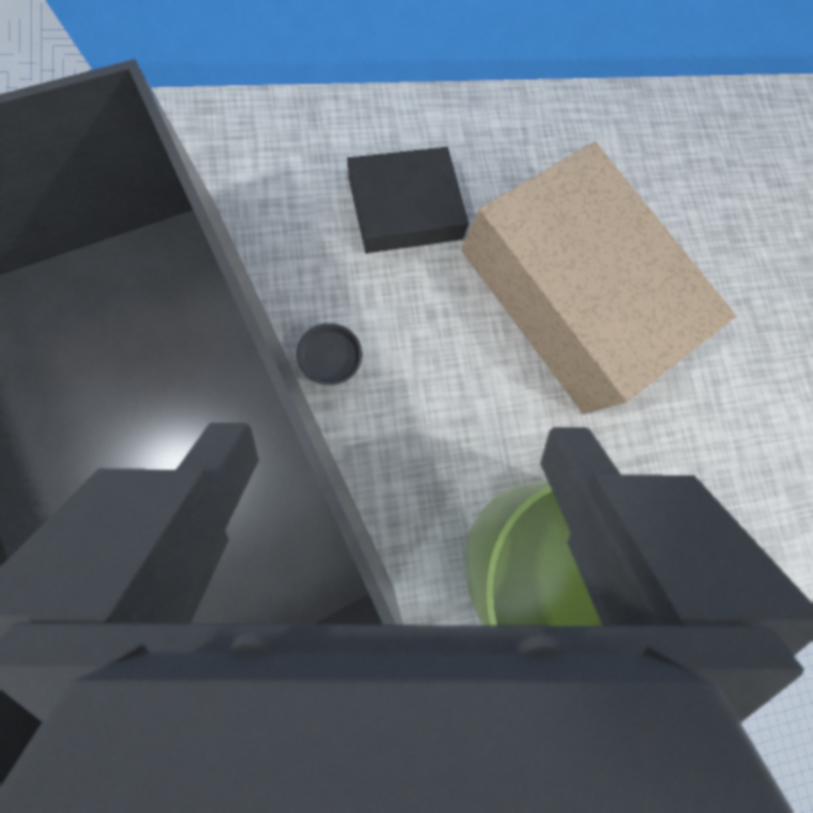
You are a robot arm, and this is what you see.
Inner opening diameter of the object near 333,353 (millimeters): 55
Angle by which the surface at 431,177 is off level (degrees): 0
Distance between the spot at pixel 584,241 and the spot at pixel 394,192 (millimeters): 185
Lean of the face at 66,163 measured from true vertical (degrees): 0
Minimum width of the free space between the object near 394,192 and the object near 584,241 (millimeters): 9
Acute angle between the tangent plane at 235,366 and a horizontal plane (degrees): 0
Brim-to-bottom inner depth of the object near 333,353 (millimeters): 8
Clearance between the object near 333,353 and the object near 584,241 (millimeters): 145
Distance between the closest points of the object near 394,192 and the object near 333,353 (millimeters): 83
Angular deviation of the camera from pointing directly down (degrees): 12
